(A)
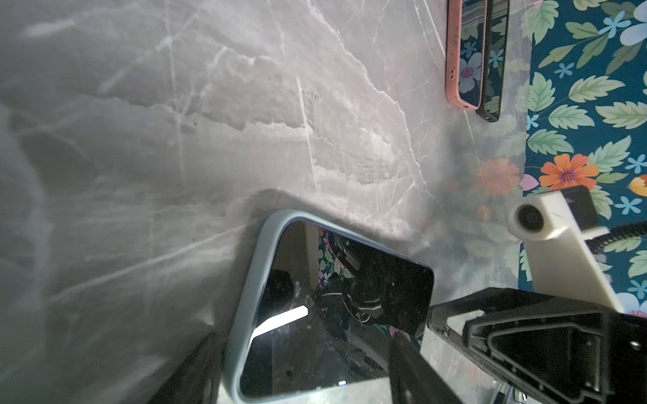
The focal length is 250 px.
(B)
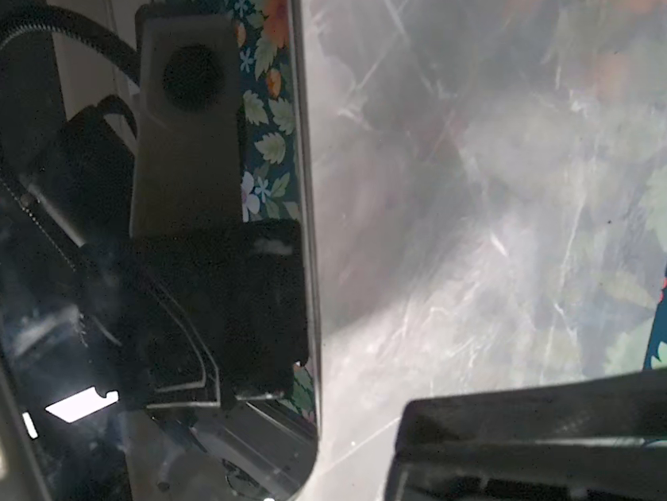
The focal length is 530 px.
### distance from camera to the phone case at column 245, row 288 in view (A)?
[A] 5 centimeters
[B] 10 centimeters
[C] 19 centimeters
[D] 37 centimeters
[B] 10 centimeters

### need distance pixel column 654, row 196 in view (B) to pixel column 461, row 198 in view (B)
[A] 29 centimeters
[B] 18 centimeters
[A] 29 centimeters

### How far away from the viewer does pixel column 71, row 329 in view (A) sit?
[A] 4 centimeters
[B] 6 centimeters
[B] 6 centimeters

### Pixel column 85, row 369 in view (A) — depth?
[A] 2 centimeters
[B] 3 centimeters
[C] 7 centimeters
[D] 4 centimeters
[C] 7 centimeters

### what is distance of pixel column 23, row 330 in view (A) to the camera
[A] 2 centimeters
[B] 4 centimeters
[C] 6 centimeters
[C] 6 centimeters

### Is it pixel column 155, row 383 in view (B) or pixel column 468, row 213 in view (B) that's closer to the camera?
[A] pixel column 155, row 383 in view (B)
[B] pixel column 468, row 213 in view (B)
[A] pixel column 155, row 383 in view (B)

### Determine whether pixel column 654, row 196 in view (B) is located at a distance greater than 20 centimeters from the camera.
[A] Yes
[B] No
[A] Yes

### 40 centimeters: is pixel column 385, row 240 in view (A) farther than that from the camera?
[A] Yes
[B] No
[B] No

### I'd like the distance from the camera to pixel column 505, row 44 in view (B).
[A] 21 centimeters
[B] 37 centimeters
[A] 21 centimeters

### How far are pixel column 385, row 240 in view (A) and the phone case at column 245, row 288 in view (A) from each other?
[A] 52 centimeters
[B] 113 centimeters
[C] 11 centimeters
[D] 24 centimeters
[C] 11 centimeters

